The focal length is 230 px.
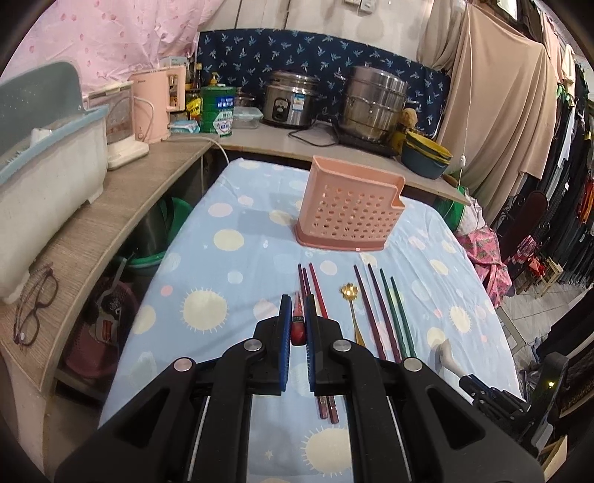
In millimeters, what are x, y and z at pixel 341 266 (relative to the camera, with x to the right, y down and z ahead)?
(75, 45, 390)

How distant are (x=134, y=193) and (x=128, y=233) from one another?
0.360ft

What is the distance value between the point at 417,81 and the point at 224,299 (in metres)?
1.402

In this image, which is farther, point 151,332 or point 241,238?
point 241,238

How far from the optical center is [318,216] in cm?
37.4

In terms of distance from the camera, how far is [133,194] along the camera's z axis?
35.8 cm

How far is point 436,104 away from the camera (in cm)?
94.2

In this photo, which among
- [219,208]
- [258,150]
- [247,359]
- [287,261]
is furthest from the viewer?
[258,150]

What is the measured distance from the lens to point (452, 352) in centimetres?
28.6

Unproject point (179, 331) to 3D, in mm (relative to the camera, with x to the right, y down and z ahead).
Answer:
(-149, 114, 244)

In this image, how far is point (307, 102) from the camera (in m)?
0.879

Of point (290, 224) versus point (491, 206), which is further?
point (491, 206)

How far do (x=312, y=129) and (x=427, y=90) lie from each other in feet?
2.353

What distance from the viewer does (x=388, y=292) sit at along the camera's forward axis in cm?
36.2

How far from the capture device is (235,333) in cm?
26.3

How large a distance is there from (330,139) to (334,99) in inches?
14.60

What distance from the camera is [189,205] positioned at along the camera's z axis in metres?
0.744

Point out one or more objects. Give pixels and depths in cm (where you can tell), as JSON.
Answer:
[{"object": "red lacquered chopstick", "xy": [298, 323]}, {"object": "gold spoon", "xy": [351, 305], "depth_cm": 33.3}, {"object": "worktop", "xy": [238, 268], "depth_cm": 34.2}, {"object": "pink basket", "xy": [349, 216], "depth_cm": 37.1}]
